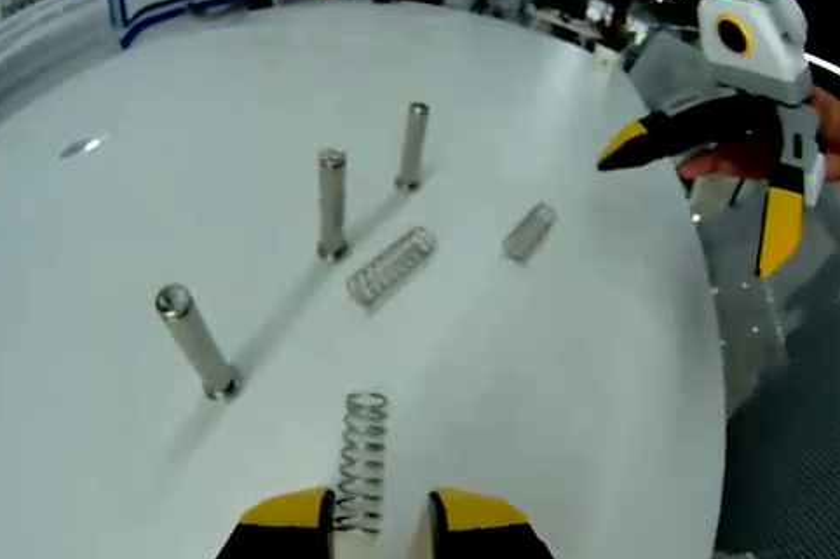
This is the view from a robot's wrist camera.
**Question:** Is the metal pin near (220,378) more or less of a hazard to an arm working on the left side of the view than to one on the right?
**Answer:** More

**Question:** If you stood behind the camera looking the way it points, which hand would be on the side of the metal pin: right or left?
**Answer:** Left

